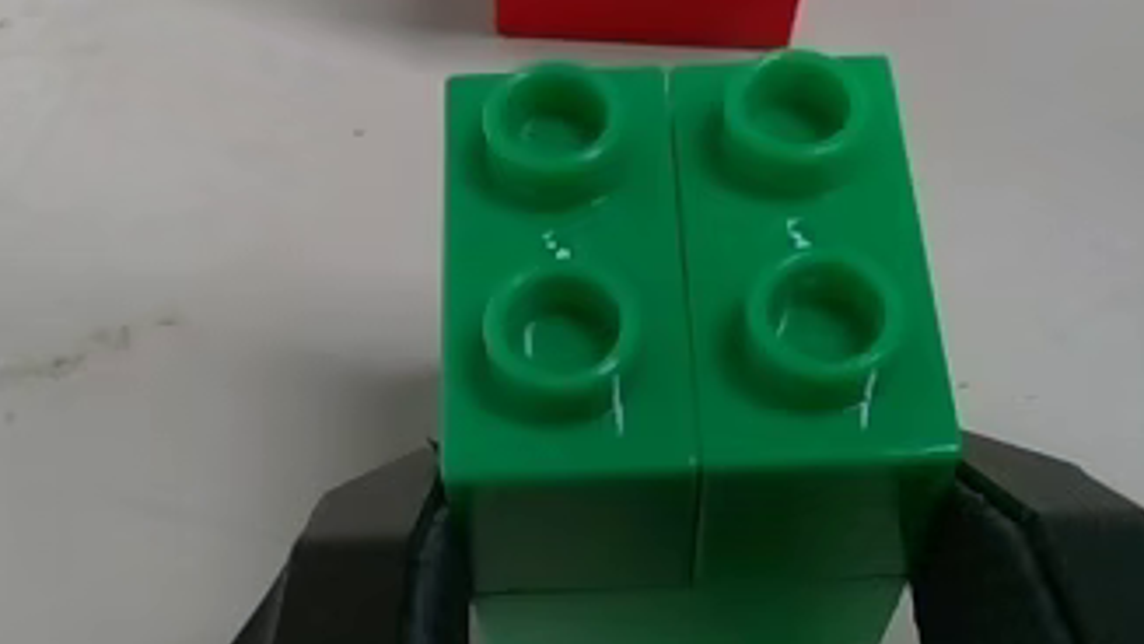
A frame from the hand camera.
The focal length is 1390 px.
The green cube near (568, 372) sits 91 millimeters from the camera.
